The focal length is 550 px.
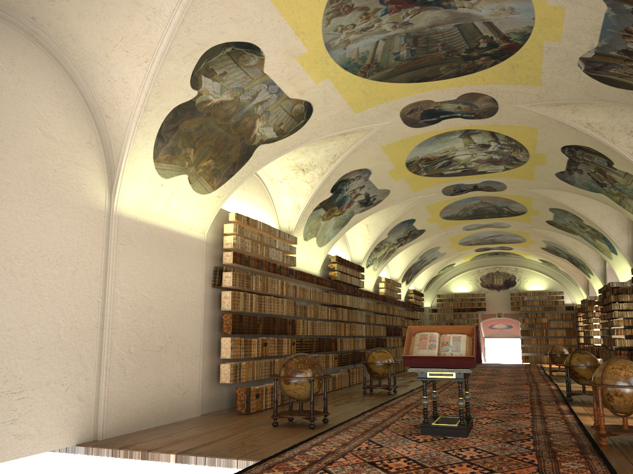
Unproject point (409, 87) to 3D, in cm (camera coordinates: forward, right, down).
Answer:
(1269, 215, -371)

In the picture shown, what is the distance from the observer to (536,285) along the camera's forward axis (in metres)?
38.2

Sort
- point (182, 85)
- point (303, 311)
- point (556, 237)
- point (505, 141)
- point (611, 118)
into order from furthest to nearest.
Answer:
point (556, 237)
point (303, 311)
point (505, 141)
point (611, 118)
point (182, 85)

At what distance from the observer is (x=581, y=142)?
563 inches

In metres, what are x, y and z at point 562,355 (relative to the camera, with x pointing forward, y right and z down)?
(25.12, 11.26, 4.95)

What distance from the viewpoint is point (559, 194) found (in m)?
20.4

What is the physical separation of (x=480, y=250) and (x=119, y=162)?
29977 mm

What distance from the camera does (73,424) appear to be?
904 centimetres

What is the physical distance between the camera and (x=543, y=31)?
9865mm

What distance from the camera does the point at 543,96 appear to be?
12.5m

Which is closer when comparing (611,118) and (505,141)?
(611,118)

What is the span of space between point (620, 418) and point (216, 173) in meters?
10.5

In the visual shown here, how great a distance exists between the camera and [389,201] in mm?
20761

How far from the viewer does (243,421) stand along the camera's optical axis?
11.6 metres

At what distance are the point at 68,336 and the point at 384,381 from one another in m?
15.1

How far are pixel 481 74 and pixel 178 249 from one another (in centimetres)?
766

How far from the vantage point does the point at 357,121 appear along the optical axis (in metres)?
13.9

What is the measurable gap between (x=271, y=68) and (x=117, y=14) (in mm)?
3075

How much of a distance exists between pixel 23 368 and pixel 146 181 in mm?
4137

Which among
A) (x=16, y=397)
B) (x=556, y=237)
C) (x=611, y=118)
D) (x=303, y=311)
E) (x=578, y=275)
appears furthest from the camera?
(x=578, y=275)

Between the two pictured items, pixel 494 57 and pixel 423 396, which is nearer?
pixel 423 396

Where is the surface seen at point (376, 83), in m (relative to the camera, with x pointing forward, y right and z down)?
(12.26, 1.35, -3.70)

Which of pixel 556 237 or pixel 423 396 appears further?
pixel 556 237
